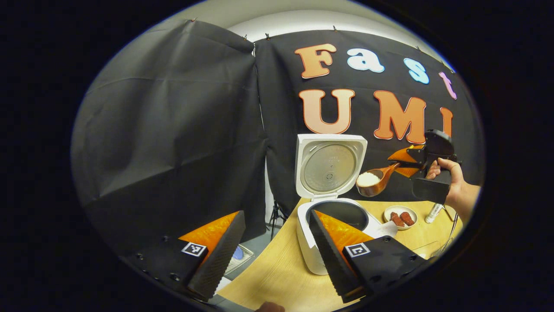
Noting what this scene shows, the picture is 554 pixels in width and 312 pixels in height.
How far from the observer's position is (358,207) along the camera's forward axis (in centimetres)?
39.5

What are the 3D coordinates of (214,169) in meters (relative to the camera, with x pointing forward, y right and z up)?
(0.611, -0.301, -0.061)

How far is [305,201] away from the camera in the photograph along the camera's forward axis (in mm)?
750

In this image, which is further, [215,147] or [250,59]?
[250,59]

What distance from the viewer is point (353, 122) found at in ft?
2.127

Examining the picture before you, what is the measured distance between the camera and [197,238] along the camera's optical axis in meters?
0.079

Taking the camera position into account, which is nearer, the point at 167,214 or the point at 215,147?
the point at 167,214

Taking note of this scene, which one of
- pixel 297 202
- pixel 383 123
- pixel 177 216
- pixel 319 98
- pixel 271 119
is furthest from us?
pixel 297 202

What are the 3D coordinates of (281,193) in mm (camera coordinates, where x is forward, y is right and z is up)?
(1075, 39, -315)

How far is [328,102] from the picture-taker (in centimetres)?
70.4

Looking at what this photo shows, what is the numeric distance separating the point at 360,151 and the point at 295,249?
0.442 metres

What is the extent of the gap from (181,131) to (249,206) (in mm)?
694

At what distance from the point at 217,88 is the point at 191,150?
0.364 metres

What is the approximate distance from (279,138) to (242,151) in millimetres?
296

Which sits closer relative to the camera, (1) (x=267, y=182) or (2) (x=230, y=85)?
(2) (x=230, y=85)

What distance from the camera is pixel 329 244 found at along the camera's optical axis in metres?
0.078

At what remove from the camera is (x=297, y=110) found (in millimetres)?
848

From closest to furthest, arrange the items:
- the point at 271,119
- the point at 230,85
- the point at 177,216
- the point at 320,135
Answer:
1. the point at 320,135
2. the point at 177,216
3. the point at 230,85
4. the point at 271,119

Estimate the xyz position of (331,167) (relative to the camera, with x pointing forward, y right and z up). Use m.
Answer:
(0.426, 0.178, -0.036)

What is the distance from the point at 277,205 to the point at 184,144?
38.35 inches

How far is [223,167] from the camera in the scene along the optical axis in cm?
66.6

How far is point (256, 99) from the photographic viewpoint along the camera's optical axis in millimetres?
855

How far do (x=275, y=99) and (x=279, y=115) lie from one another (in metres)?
0.130
